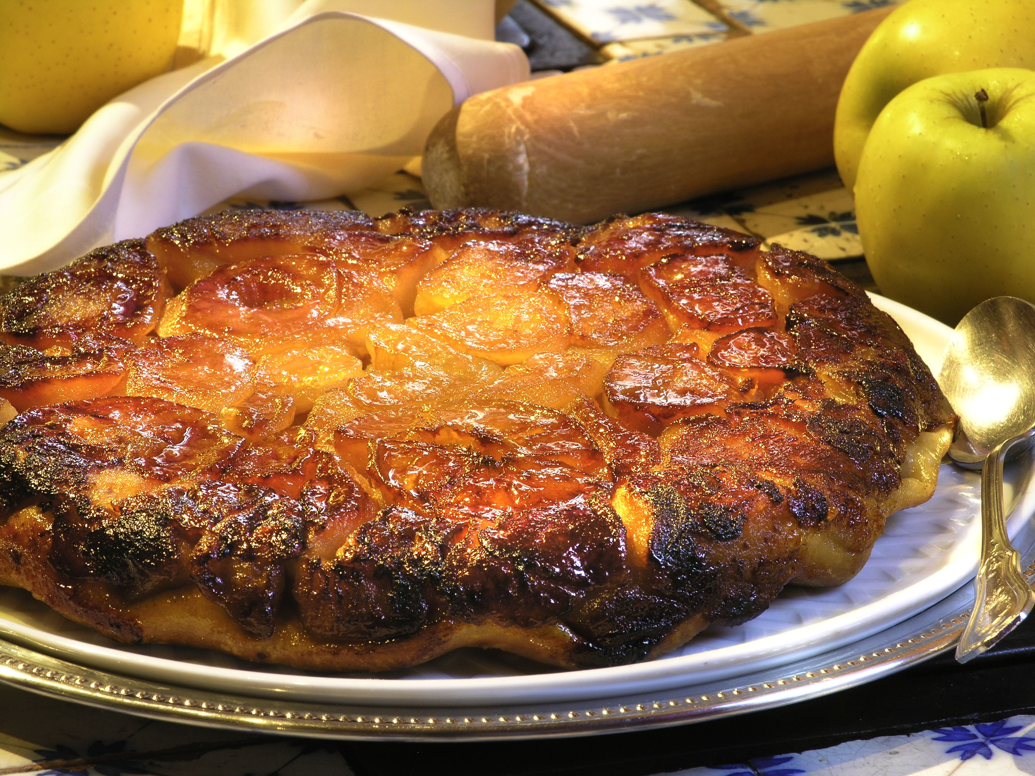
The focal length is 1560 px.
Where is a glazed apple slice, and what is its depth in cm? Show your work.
Location: (474, 432)
Endpoints: (337, 428), (594, 443)
Size in pixels = sqrt((594 - 337)^2 + (443 - 428)^2) = 257 px
Actual size ≈ 7.6 cm
Depth = focal length * actual size / size in pixels = 1560 * 7.6 / 257 = 46.1 cm
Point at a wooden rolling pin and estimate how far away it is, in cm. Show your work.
Location: (651, 127)
Endpoints: (423, 177), (887, 11)
Size in pixels = sqrt((887 - 423)^2 + (177 - 11)^2) = 493 px
Actual size ≈ 21.0 cm
Depth = focal length * actual size / size in pixels = 1560 * 21.0 / 493 = 66.5 cm
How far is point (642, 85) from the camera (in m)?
0.670
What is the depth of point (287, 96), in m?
0.679
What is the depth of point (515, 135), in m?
0.644
